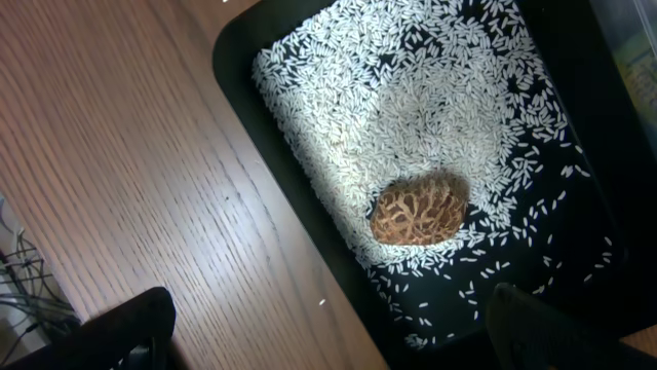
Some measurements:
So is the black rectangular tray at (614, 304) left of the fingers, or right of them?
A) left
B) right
B) right
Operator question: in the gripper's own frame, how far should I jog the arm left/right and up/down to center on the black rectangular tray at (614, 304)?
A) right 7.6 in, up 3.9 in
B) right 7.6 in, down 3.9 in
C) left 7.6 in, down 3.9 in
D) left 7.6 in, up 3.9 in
B) right 7.6 in, down 3.9 in
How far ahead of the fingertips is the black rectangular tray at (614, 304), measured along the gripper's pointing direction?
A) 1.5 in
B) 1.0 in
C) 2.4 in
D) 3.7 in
D) 3.7 in
